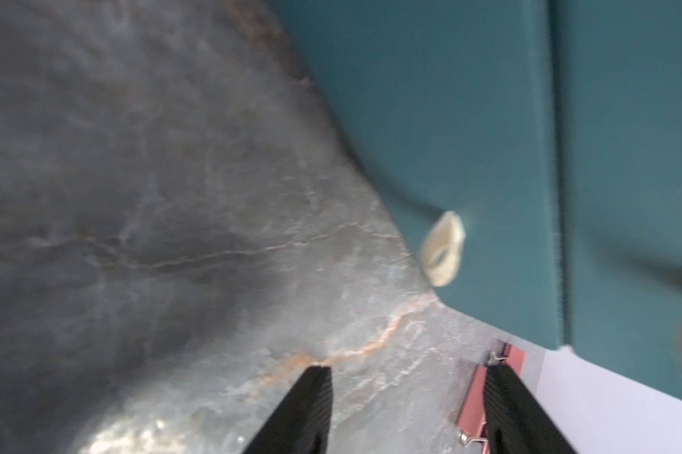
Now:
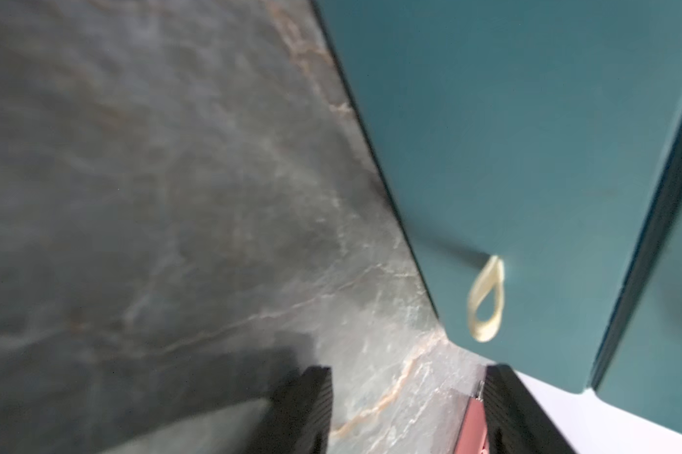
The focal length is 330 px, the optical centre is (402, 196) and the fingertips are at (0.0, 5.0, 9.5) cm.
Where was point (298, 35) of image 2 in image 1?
[255, 21]
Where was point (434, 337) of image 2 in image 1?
[425, 298]
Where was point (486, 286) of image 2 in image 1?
[443, 238]
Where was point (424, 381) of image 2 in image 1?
[417, 337]
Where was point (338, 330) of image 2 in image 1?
[313, 275]
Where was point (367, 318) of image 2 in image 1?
[345, 269]
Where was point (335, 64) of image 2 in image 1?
[292, 43]
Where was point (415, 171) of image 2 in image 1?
[368, 135]
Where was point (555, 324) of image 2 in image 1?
[515, 278]
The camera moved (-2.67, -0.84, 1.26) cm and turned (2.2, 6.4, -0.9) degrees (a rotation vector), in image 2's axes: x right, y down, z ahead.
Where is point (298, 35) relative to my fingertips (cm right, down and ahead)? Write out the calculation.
In image 1: (255, 21)
Lens distortion: small
With the camera's turn undone = (255, 21) rotated by (-2.2, -6.4, 0.9) degrees = (215, 25)
Parallax in x = 215 − 298 = -83 px
Pixels from centre = 215 − 402 = -187 px
Depth = (focal length × move right − pixels from centre × move ahead) ÷ parallax = (330 × (-2.67) − (-187) × 1.26) ÷ (-83) = (-881.1 − (-235.62)) ÷ (-83) = -645.48 ÷ (-83) = 7.8 cm
Right of the camera ≈ -2.5 cm
Down from the camera ≈ -3.6 cm
Offset = (right, down, depth) − fingertips = (-2.5, -3.6, 7.8) − (0.0, 5.0, 9.5) = (-2.5, -8.6, -1.7) cm
Is that point where the fingertips would close? no
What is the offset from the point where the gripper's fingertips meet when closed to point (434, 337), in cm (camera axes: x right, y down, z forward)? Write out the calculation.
In image 1: (425, 298)
Lens distortion: small
With the camera's turn undone = (425, 298) rotated by (-2.2, -6.4, 0.9) degrees = (386, 312)
Parallax in x = 386 − 434 = -48 px
Pixels from centre = 386 − 402 = -16 px
Depth = (focal length × move right − pixels from centre × move ahead) ÷ parallax = (330 × (-2.67) − (-16) × 1.26) ÷ (-48) = (-881.1 − (-20.16)) ÷ (-48) = -860.94 ÷ (-48) = 17.9 cm
Right of the camera ≈ 1.7 cm
Down from the camera ≈ 7.2 cm
Offset = (right, down, depth) − fingertips = (1.7, 7.2, 17.9) − (0.0, 5.0, 9.5) = (1.7, 2.2, 8.4) cm
Is that point where the fingertips would close? no
